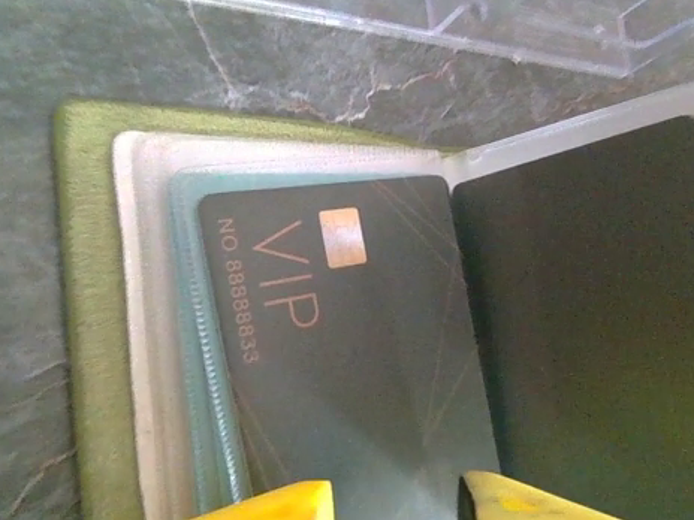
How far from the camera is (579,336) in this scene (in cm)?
10.8

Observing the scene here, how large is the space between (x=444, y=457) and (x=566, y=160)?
6.3 centimetres

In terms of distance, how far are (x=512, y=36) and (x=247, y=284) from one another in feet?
0.382

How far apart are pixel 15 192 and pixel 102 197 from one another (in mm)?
13

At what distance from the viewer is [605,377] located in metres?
0.104

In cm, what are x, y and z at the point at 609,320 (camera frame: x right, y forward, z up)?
(4.7, 10.2, -1.1)

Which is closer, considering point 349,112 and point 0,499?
point 0,499

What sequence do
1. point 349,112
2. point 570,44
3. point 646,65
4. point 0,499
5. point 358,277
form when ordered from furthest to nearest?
point 646,65 → point 570,44 → point 349,112 → point 358,277 → point 0,499

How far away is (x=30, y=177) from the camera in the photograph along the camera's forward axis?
0.315 feet

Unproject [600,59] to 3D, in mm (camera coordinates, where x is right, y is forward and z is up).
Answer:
(86, 197, 69)

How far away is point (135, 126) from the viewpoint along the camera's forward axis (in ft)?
0.349

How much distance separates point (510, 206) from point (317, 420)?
5.7cm

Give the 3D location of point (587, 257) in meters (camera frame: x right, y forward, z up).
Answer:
(0.044, 0.104, 0.000)

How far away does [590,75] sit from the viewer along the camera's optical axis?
0.194m

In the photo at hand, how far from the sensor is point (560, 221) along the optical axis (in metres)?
0.108

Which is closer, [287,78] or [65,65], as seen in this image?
[65,65]

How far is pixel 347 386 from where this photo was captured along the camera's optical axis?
0.355ft

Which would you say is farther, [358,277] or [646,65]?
[646,65]

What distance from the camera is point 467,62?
159 millimetres

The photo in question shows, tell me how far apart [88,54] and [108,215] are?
2.7 centimetres

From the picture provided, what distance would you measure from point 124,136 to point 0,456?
5.4 centimetres

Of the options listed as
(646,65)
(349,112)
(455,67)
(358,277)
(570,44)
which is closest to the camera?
(358,277)

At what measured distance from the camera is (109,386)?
0.098m
